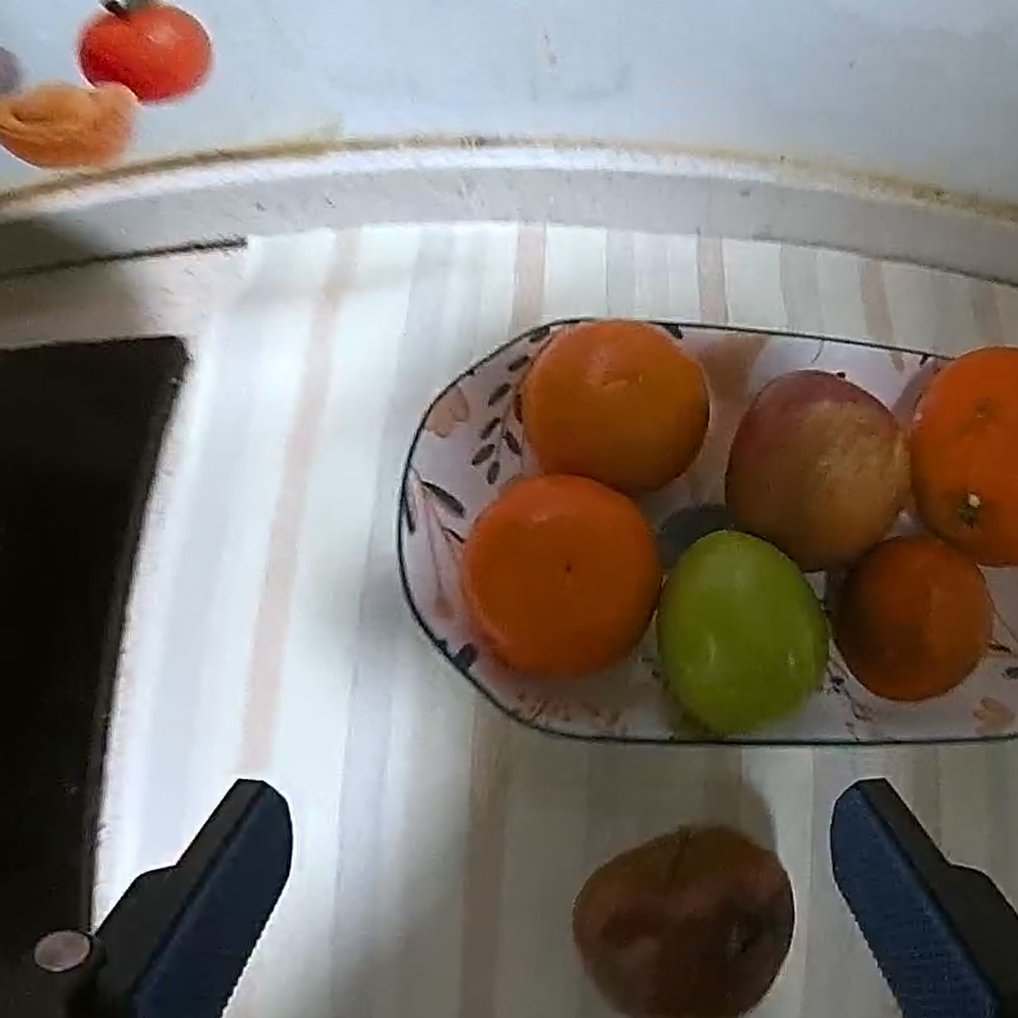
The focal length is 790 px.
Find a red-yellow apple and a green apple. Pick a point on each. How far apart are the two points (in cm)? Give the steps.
Red-yellow apple: at (816, 468), depth ≈ 23.4 cm
Green apple: at (739, 631), depth ≈ 22.5 cm
Offset across the image ≈ 5.7 cm
Depth offset = 23.4 − 22.5 = 0.9 cm
Total distance = √(offset across the image² + depth offset²) = √(5.7² + 0.9²) = 5.8 cm
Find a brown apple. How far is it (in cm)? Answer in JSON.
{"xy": [684, 927], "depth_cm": 19.6}
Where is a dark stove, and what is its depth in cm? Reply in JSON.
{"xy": [64, 599], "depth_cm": 27.6}
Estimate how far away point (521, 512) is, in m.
0.237
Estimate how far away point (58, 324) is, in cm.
32.6
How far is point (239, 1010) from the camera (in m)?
0.234
